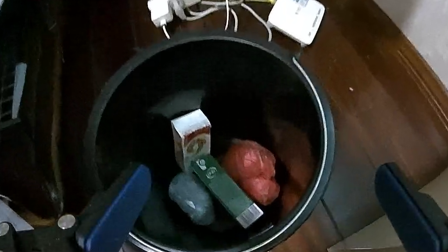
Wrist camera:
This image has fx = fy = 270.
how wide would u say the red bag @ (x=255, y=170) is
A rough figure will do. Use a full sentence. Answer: The real-world width of the red bag @ (x=255, y=170) is close to 75 mm.
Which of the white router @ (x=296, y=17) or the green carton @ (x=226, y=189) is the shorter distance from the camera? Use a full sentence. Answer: Depth-wise, of the white router @ (x=296, y=17) and the green carton @ (x=226, y=189), the nearer is the green carton.
